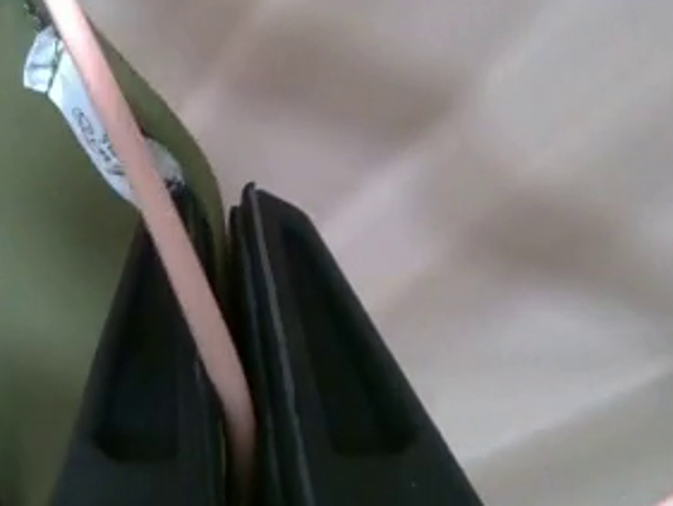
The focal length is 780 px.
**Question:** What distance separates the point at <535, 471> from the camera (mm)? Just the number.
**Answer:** 677

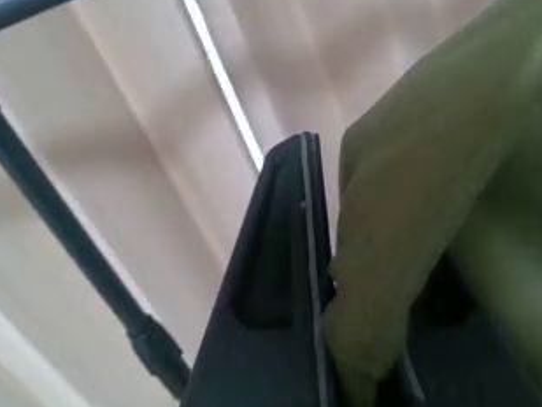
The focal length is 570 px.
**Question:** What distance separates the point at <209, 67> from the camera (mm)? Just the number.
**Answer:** 543

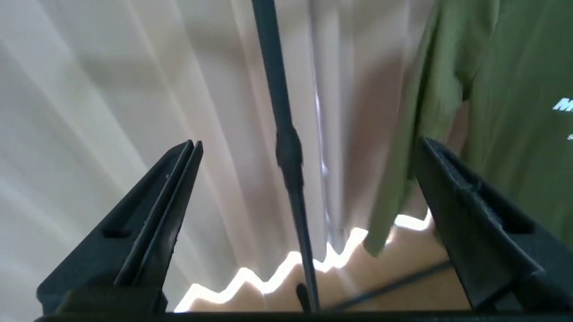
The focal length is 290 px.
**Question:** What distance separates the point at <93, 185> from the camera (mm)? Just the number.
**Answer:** 526

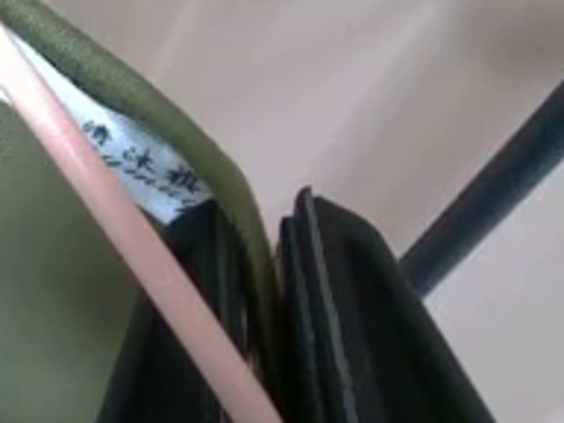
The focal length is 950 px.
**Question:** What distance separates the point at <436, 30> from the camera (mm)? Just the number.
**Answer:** 603

